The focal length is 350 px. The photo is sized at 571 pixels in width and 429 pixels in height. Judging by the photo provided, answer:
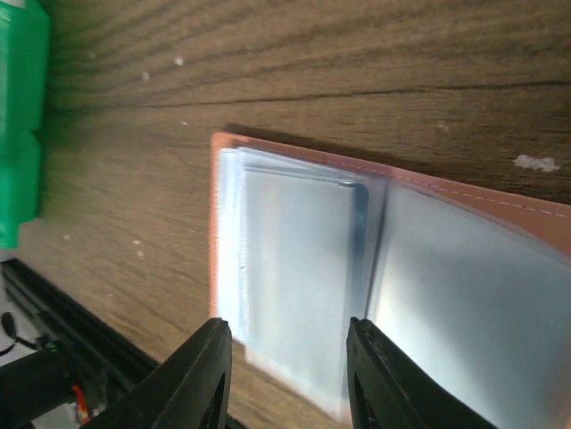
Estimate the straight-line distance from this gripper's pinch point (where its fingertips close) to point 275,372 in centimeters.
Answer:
7.2

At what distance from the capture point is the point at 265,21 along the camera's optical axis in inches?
5.34

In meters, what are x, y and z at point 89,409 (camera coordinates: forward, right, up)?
(0.351, -0.198, -0.199)

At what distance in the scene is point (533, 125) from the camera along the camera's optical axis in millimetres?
89

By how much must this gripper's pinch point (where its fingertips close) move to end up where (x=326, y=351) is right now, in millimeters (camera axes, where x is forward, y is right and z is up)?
(38, 15, -18)

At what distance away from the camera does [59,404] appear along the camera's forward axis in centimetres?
36.0

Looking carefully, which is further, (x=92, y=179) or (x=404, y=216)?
(x=92, y=179)

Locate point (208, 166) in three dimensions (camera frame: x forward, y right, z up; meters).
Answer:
(0.175, -0.038, 0.024)

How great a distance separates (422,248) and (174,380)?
0.251ft

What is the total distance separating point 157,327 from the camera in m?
0.245

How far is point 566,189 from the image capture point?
0.087 meters

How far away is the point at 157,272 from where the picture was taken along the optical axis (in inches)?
9.04

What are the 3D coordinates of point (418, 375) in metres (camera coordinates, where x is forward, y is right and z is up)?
(0.063, 0.025, -0.029)

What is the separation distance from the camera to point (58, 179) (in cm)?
31.6

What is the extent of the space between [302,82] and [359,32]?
1.06 inches

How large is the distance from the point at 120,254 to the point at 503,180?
25.0cm

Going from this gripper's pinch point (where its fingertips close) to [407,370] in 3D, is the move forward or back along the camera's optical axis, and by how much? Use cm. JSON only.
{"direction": "back", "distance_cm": 3.1}

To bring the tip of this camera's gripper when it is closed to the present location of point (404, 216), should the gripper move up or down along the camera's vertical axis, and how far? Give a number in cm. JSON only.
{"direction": "up", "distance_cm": 3.4}

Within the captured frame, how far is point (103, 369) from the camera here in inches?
12.66

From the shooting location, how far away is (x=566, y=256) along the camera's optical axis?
0.088 metres

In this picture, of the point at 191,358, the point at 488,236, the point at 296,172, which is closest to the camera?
the point at 191,358

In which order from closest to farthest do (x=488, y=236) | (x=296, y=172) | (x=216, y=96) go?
(x=488, y=236) → (x=296, y=172) → (x=216, y=96)

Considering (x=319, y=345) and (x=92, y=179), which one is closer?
(x=319, y=345)

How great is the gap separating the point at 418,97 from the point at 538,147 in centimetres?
3.5

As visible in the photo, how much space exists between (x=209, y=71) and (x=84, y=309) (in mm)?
295

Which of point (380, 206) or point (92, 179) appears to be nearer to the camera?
point (380, 206)

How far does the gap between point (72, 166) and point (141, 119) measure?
0.406 ft
